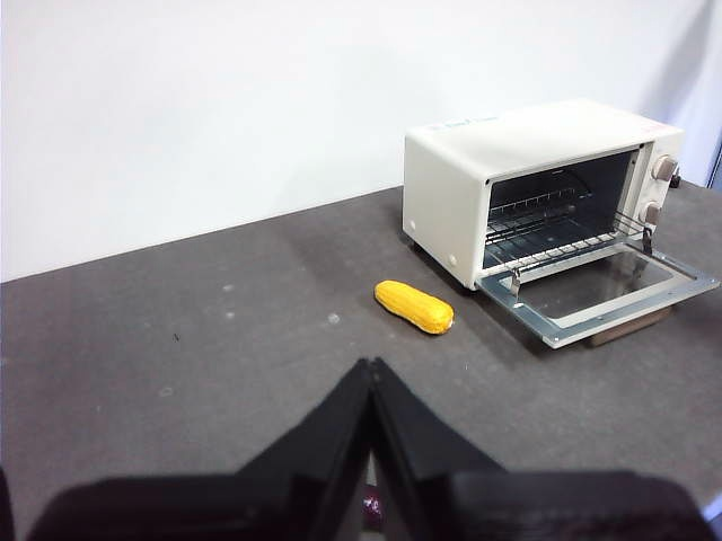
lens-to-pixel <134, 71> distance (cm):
76.0
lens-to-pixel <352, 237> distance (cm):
90.8
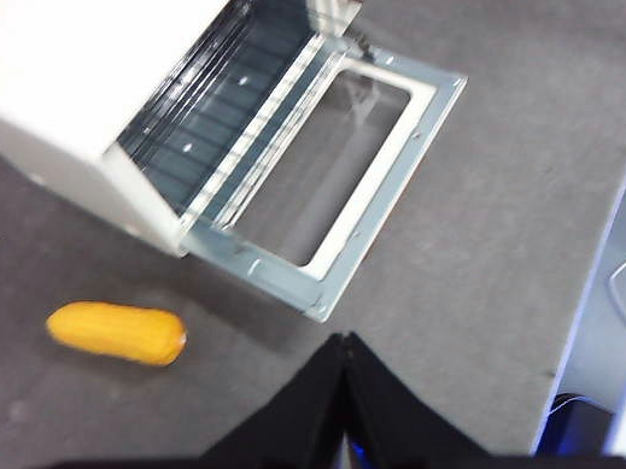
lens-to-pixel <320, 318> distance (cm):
47.0
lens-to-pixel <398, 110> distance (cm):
58.3
